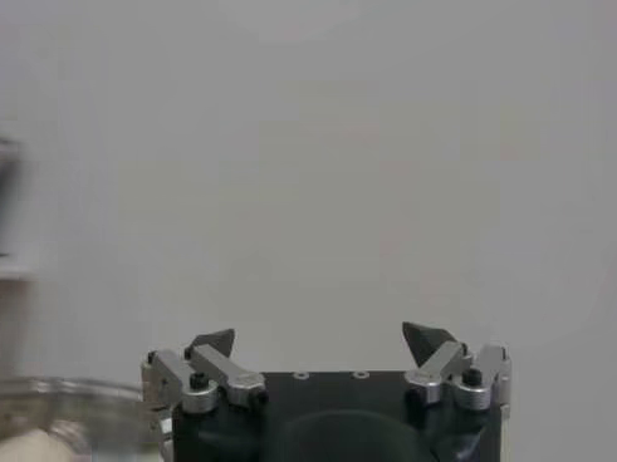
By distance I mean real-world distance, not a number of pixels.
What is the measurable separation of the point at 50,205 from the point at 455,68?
844 millimetres

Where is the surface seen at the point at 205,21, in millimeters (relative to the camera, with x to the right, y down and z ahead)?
(-207, -418, 828)

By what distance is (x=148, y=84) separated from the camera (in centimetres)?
85.2

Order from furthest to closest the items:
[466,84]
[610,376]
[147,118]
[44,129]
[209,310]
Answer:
[44,129]
[147,118]
[209,310]
[466,84]
[610,376]

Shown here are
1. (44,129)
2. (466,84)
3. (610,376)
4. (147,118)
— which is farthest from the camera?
(44,129)

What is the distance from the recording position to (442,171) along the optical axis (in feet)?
1.925

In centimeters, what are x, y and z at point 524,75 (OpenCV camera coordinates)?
(30.1, -21.6, 58.2)

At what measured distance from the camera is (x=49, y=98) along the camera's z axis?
968 millimetres

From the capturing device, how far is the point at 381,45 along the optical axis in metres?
0.668

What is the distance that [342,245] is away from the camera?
2.014ft

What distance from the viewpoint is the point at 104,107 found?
0.889 m

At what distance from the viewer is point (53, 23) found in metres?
1.026

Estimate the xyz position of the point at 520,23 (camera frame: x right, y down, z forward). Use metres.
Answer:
(0.304, -0.297, 0.598)

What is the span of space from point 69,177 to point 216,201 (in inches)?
15.68

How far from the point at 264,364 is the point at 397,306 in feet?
0.718

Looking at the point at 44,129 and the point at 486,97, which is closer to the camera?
the point at 486,97

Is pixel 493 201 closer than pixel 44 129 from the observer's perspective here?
Yes

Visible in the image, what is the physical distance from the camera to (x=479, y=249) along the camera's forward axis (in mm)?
544

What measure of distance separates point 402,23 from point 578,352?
53.3 cm

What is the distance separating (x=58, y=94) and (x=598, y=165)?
3.529 feet

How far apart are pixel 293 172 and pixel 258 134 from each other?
0.105 meters

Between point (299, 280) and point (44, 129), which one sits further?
point (44, 129)

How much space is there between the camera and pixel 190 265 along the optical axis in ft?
2.326
